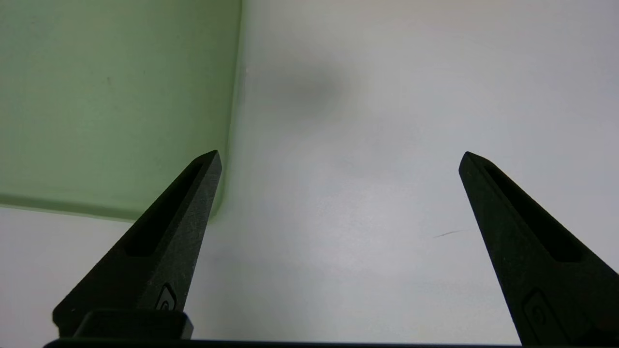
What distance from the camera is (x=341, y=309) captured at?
294mm

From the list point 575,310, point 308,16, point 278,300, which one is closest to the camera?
point 575,310

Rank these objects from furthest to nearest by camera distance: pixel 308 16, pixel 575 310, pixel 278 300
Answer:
pixel 278 300 → pixel 308 16 → pixel 575 310

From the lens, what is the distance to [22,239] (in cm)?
27.6

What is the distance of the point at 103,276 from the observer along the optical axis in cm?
6.6

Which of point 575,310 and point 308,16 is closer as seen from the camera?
point 575,310

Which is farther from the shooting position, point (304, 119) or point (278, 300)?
point (278, 300)

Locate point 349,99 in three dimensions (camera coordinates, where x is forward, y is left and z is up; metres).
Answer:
(0.269, -0.032, 0.066)

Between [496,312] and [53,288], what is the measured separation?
0.413 m

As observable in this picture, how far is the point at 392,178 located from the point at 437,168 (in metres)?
0.041

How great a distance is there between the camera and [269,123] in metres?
0.269

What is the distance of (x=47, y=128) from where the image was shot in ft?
0.861

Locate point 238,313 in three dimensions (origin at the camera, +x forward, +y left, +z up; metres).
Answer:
(0.292, 0.069, -0.128)

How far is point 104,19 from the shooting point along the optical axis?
25.3cm

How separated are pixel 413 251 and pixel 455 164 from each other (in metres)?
0.087

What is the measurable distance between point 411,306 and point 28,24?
1.338 ft

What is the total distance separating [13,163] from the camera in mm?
265

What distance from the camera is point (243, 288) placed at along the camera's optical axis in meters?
0.289

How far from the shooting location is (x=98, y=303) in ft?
0.198

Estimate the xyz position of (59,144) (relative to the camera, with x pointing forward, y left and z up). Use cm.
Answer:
(26.4, 21.5, 2.7)

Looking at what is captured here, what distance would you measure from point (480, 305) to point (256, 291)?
8.41 inches

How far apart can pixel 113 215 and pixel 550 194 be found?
1.290 ft
